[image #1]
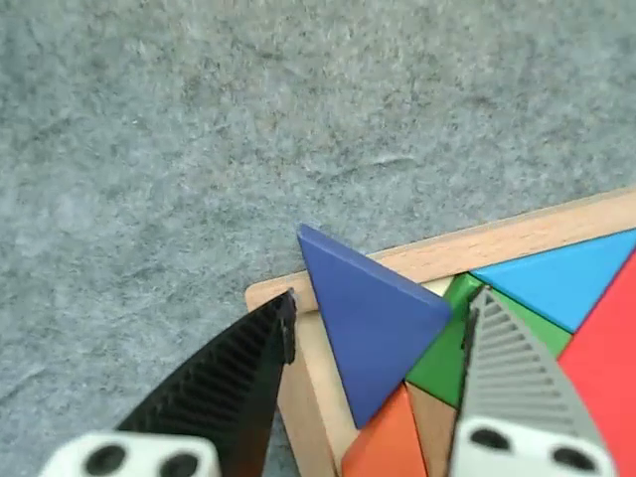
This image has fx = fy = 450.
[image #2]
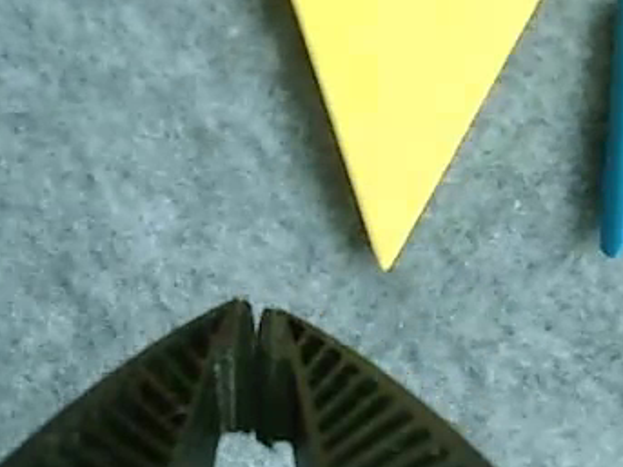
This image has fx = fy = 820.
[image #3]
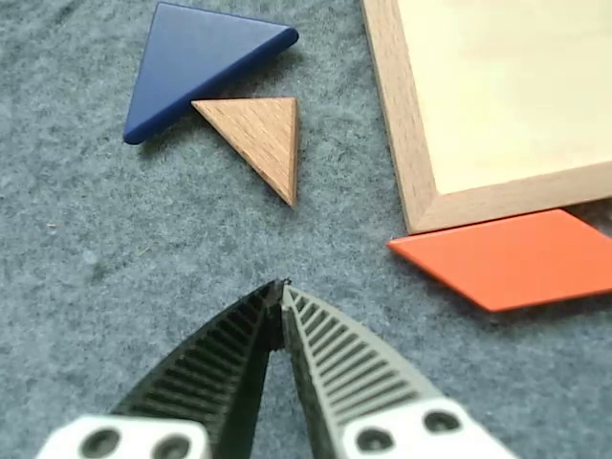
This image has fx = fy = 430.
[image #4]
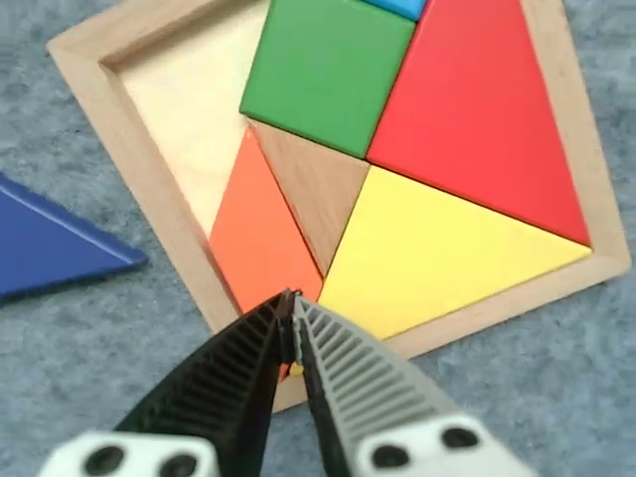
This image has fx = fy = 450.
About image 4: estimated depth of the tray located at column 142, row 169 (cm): 12
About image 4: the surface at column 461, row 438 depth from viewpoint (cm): 8
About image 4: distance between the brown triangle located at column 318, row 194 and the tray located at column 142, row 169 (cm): 5
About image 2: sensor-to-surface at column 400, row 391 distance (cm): 11
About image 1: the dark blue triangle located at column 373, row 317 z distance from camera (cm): 12
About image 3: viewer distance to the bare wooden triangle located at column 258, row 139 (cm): 13
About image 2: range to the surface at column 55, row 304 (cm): 16
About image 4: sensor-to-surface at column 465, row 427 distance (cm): 8
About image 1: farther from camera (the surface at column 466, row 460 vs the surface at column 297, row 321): surface at column 297, row 321
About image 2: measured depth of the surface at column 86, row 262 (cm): 16
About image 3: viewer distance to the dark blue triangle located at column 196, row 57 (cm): 14
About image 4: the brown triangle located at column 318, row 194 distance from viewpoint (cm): 12
